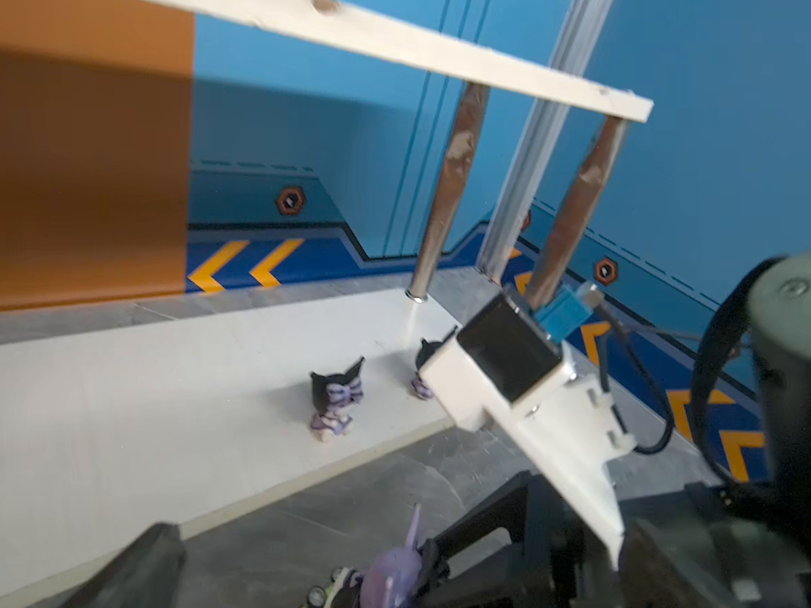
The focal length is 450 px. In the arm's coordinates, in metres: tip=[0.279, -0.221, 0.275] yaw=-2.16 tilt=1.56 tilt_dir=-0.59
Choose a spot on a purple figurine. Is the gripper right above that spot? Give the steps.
Purple figurine: at (337, 390)
Where the gripper would land: below the picture
Error right in the picture ≈ -0.004 m
Error up in the picture ≈ 0.213 m
Picture right, in the arm's axes = (cos(yaw), sin(yaw)) = (cos(-2.16), sin(-2.16)) = (-0.556, -0.831)
Picture up, in the arm's axes = (-sin(yaw), cos(yaw)) = (0.831, -0.556)
Move = error right * picture right + error up * picture up = -0.004 * (-0.556, -0.831) + 0.213 * (0.831, -0.556) = (0.179, -0.115) m
Target = tip + move = (0.279, -0.221) + (0.179, -0.115) = (0.458, -0.336) m
Distance to move = sqrt(0.179^2 + (-0.115)^2) = 0.213 m
Lined up (within 0.02 m)? 0.213 >= 0.02, so no
